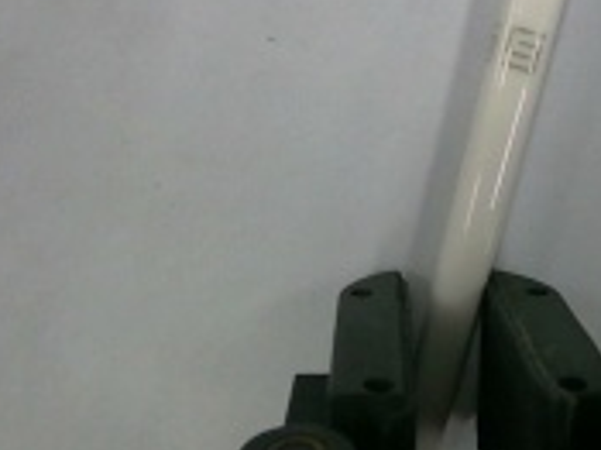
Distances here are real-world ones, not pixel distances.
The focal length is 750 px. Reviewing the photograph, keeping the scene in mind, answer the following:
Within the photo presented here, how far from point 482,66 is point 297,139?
1.07 inches

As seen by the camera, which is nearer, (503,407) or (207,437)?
(503,407)

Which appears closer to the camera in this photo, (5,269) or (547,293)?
(547,293)

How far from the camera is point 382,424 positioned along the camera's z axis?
69 millimetres

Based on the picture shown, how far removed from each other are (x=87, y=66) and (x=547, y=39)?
6.3 centimetres

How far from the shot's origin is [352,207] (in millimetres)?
107

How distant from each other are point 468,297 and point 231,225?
0.118 feet

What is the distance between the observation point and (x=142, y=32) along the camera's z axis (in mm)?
105

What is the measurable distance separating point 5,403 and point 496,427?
0.251 ft

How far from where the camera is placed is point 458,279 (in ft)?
0.320

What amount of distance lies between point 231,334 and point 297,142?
0.030 m

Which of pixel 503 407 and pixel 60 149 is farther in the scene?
pixel 60 149

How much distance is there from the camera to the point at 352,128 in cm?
10.5

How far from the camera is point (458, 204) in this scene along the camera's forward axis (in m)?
0.105

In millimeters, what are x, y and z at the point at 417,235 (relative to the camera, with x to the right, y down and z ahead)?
(17, 1, 105)

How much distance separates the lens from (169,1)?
0.104 metres

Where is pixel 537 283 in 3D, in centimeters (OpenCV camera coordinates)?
(3.3, 0.8, 9.9)

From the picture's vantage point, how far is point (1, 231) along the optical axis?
11.3cm

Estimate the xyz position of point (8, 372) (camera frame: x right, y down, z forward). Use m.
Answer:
(-0.044, 0.023, 0.117)

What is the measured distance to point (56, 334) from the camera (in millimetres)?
115
